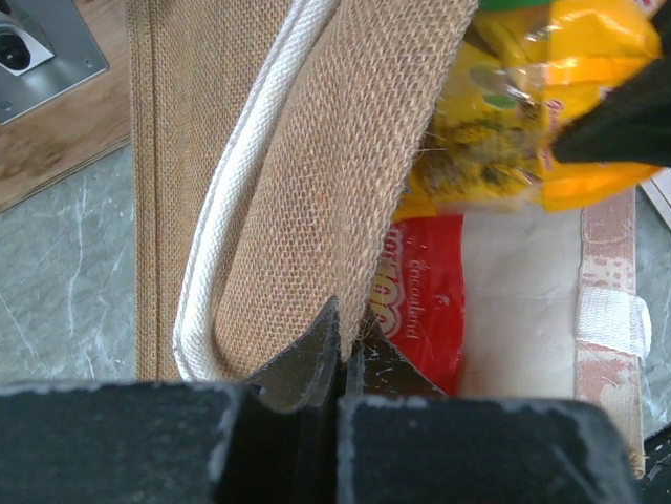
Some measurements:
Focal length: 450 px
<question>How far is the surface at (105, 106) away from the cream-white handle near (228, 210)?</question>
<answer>approx 30.3cm</answer>
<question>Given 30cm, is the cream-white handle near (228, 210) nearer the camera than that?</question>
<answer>Yes.</answer>
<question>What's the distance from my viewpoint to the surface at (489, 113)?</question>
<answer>16.2cm, roughly.</answer>
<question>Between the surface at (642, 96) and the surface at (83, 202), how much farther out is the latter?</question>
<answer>27.2cm farther.</answer>
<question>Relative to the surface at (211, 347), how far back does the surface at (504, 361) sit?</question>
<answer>Around 8.0cm deeper.</answer>
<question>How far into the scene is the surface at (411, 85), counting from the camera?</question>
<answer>It's about 10.3cm away.</answer>
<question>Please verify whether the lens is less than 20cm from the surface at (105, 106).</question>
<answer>No.</answer>
